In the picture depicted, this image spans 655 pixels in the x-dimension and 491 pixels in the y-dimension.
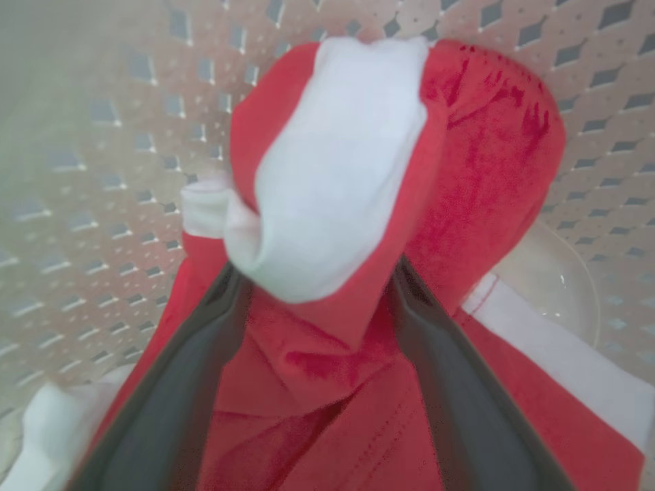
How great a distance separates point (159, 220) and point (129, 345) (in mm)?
60

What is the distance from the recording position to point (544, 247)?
17.0 cm

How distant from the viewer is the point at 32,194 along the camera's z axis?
6.8 cm

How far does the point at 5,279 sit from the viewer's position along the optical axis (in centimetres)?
7.3

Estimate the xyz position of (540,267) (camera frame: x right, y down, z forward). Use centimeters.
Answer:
(11.2, 1.2, 17.3)

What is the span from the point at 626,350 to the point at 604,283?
0.031m

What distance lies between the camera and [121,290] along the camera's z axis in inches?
4.47

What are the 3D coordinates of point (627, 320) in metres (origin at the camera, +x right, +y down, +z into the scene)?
(0.135, 0.034, 0.144)

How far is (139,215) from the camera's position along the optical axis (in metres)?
0.101

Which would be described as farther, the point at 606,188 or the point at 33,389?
the point at 606,188

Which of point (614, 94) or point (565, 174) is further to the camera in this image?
point (565, 174)

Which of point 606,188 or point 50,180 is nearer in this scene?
point 50,180

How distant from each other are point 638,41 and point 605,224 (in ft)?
0.278

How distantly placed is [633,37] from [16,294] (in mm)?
166

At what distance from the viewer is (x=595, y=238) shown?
14.8 cm

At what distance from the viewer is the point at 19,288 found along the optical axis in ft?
0.255

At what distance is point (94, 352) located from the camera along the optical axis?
0.118m
